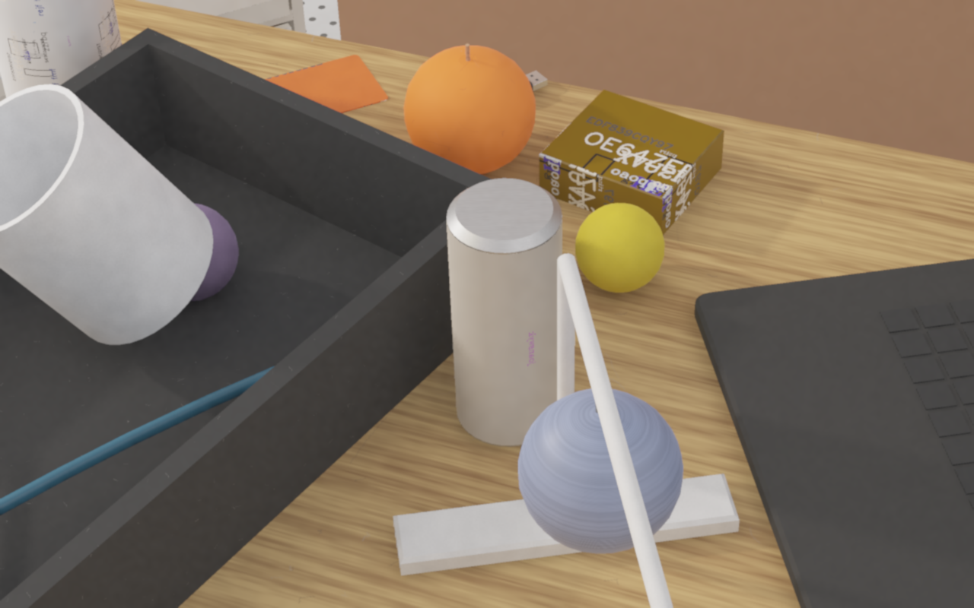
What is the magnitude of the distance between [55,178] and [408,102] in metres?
0.212

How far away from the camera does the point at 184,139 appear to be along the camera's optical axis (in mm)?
1106

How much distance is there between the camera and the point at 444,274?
3.099ft

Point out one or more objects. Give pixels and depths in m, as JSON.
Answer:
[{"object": "box", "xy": [631, 158], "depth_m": 1.058}]

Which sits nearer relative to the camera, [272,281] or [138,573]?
[138,573]

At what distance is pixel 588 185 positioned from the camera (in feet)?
3.466

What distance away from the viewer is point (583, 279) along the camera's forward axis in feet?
3.366

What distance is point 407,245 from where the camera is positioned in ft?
3.378

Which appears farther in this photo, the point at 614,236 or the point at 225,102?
the point at 225,102

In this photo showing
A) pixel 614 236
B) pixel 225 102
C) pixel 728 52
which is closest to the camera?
pixel 614 236

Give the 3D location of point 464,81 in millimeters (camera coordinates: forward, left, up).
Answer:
(1051, 13, 124)

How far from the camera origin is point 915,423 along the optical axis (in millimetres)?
922

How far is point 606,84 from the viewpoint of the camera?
63.33 inches

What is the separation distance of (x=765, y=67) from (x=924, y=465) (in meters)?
0.693

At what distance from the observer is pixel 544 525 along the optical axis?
2.456 ft

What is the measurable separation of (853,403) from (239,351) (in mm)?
317

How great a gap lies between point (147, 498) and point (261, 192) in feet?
1.016

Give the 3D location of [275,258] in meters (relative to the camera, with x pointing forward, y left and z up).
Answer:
(1.041, 0.117, 0.025)
